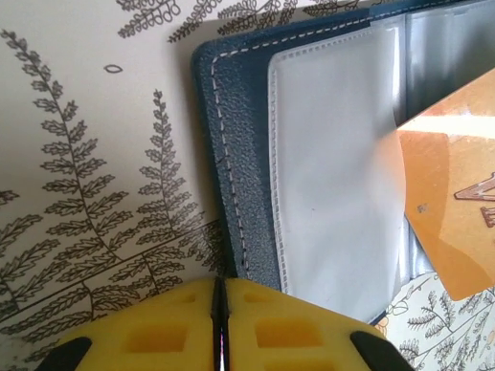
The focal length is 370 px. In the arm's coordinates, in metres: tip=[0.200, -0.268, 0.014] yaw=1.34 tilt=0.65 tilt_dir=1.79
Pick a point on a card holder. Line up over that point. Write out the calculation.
Card holder: pixel (456, 32)
Where the gripper would land: (216, 290)
Gap right in the picture ≈ 0.088 m
Gap up in the picture ≈ 0.067 m
Picture right, in the arm's axes = (cos(yaw), sin(yaw)) = (cos(1.34), sin(1.34)) = (0.229, 0.973)
Picture up, in the arm's axes = (-sin(yaw), cos(yaw)) = (-0.973, 0.229)
Move = gap right × picture right + gap up × picture up = 0.088 × (0.229, 0.973) + 0.067 × (-0.973, 0.229) = (-0.045, 0.101) m
Goal = tip + move = (0.200, -0.268) + (-0.045, 0.101) = (0.155, -0.167) m
Length of the move = √((-0.045)² + 0.101²) = 0.111 m
Lined up to begin with (within 0.02 m)? 0.111 ≥ 0.02, so no
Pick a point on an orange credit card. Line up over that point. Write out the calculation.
Orange credit card: pixel (458, 144)
Where the gripper would land: (216, 290)
Gap right in the picture ≈ 0.079 m
Gap up in the picture ≈ 0.032 m
Picture right, in the arm's axes = (cos(yaw), sin(yaw)) = (cos(1.34), sin(1.34)) = (0.229, 0.973)
Picture up, in the arm's axes = (-sin(yaw), cos(yaw)) = (-0.973, 0.229)
Move = gap right × picture right + gap up × picture up = 0.079 × (0.229, 0.973) + 0.032 × (-0.973, 0.229) = (-0.013, 0.084) m
Goal = tip + move = (0.200, -0.268) + (-0.013, 0.084) = (0.187, -0.184) m
Length of the move = √((-0.013)² + 0.084²) = 0.085 m
Lined up to begin with (within 0.02 m)? 0.085 ≥ 0.02, so no
